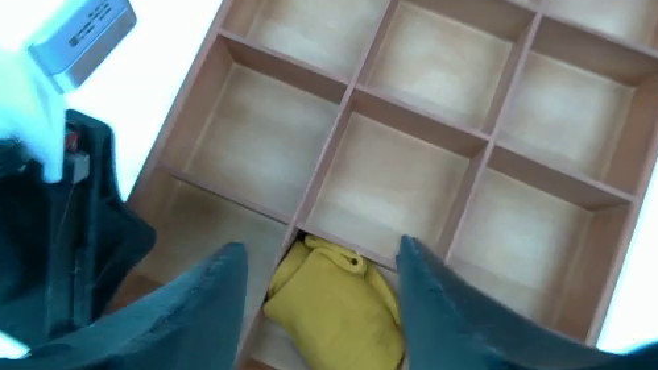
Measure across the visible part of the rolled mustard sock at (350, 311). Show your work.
Actual size ≈ 6.0 cm
Endpoints: (301, 354), (385, 282)
Size in pixels = sqrt((385 - 301)^2 + (354 - 282)^2) = 111 px
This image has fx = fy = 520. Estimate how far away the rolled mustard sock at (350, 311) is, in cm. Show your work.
Depth = focal length * actual size / size in pixels = 520 * 6.0 / 111 = 28.1 cm
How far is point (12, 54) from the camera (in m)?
0.15
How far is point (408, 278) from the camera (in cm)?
12.7
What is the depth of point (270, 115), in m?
0.34
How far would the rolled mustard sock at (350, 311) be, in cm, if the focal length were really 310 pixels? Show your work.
Depth = focal length * actual size / size in pixels = 310 * 6.0 / 111 = 16.8 cm
